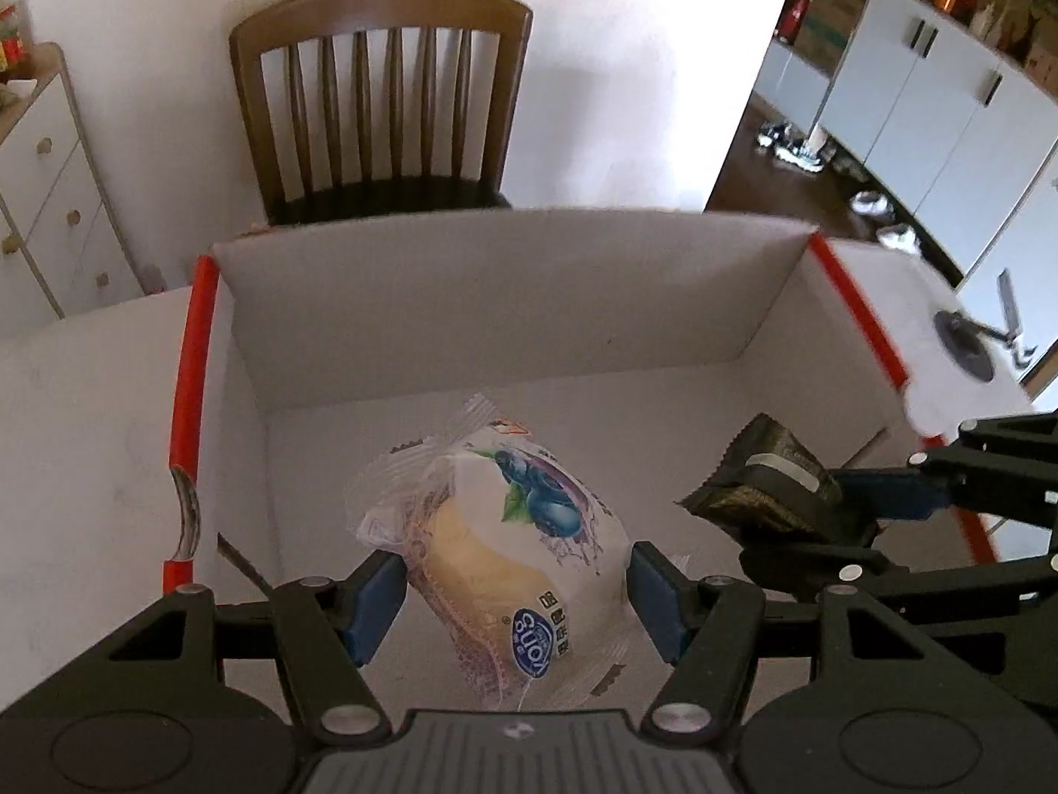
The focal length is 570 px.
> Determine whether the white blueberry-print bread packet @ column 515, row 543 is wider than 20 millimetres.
Yes
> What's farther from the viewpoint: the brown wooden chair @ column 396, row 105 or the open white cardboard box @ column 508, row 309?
The brown wooden chair
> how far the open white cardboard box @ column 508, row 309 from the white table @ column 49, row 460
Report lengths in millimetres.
267 millimetres
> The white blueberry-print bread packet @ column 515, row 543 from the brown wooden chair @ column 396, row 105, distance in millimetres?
891 millimetres
